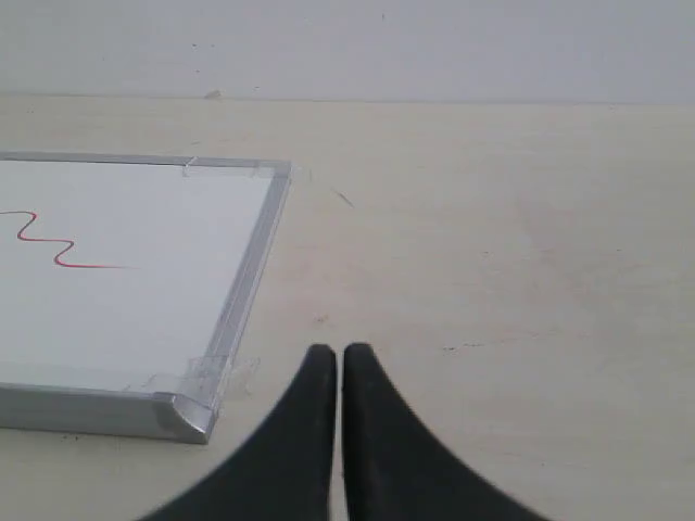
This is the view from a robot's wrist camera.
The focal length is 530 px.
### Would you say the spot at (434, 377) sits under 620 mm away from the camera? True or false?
True

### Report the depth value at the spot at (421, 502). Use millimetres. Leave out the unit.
64

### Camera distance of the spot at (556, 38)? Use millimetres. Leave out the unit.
598

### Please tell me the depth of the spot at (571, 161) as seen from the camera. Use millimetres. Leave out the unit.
530

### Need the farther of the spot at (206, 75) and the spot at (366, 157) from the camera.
spot at (206, 75)

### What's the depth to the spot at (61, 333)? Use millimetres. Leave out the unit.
355

